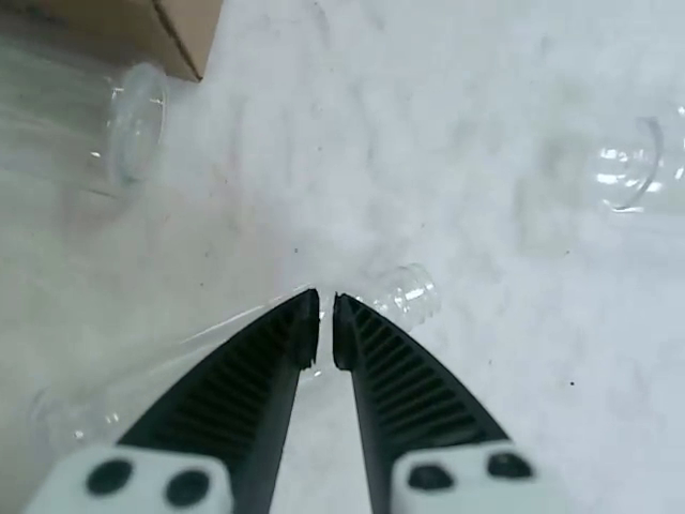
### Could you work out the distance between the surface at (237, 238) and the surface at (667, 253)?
152 millimeters

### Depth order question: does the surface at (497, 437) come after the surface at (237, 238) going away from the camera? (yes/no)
No

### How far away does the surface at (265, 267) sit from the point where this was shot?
161 millimeters

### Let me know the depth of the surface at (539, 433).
169 millimeters

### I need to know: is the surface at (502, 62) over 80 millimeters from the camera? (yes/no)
Yes

